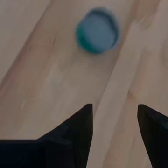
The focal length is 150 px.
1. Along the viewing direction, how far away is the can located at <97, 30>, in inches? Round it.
Maybe 9in.
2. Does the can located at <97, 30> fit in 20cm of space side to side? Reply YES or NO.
YES
